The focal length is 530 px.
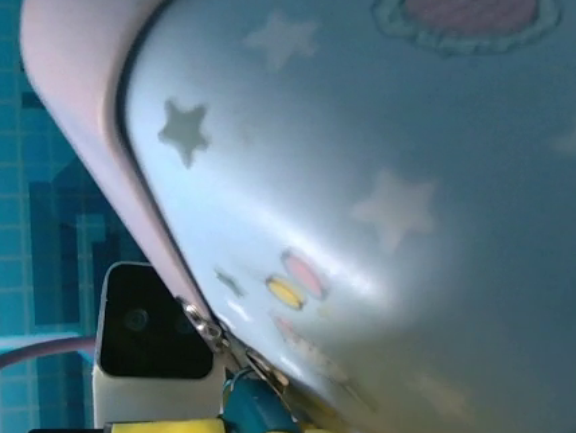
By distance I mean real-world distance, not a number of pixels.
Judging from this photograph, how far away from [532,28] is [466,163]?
0.02 metres

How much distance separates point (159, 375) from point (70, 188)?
52.0 centimetres

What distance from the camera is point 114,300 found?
0.618 feet

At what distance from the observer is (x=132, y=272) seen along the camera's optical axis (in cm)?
19.3

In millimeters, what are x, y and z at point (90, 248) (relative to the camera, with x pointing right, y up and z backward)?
(-244, -40, -651)

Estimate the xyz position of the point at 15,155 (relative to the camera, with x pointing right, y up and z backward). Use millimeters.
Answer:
(-325, 72, -636)

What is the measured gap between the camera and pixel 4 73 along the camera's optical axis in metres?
0.64

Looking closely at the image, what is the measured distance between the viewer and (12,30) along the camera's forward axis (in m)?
0.65

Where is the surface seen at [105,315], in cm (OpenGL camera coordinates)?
(-6.5, -3.5, -18.6)

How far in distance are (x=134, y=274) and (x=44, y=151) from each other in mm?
520

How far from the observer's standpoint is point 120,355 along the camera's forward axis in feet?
0.60

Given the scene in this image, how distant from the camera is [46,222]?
63.9cm

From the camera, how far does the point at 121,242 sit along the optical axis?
0.66m

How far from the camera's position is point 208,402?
192 mm

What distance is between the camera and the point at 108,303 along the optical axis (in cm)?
18.8

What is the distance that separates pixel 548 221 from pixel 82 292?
2.172 feet
